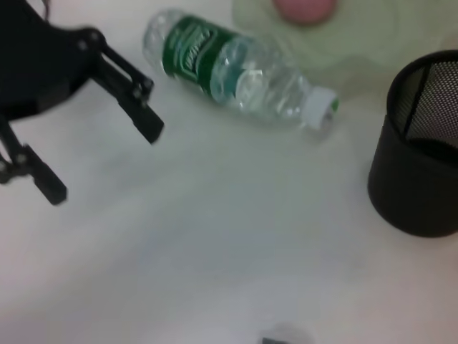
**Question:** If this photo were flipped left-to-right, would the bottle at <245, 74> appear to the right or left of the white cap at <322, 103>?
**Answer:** right

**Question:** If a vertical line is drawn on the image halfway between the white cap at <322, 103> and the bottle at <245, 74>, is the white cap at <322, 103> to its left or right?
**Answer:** right

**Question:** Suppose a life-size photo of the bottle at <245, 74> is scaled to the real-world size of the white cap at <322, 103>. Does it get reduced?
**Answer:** yes

